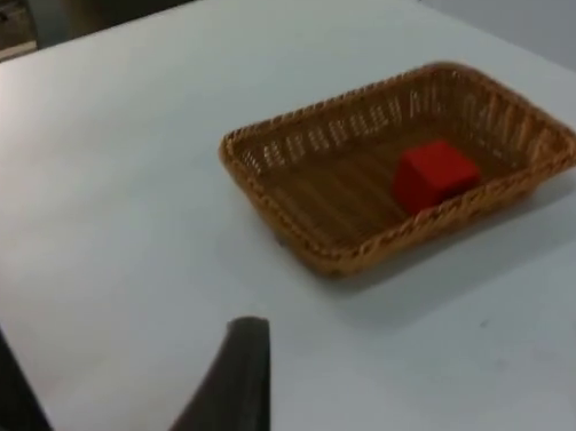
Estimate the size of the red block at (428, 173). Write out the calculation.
Physical size ~ 7.0 cm
Endpoints: (392, 190), (465, 157)
Size in pixels = sqrt((465 - 392)**2 + (190 - 157)**2) = 80 px
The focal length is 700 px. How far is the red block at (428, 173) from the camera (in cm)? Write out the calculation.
Distance from the camera = focal length * physical size / size in pixels = 700 * 7.0 / 80 = 61.2 cm
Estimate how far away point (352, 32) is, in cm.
92.8
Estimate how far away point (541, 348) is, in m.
0.528
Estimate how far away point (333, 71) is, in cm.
85.4
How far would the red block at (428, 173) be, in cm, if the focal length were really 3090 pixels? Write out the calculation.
Distance from the camera = focal length * physical size / size in pixels = 3090 * 7.0 / 80 = 270.4 cm
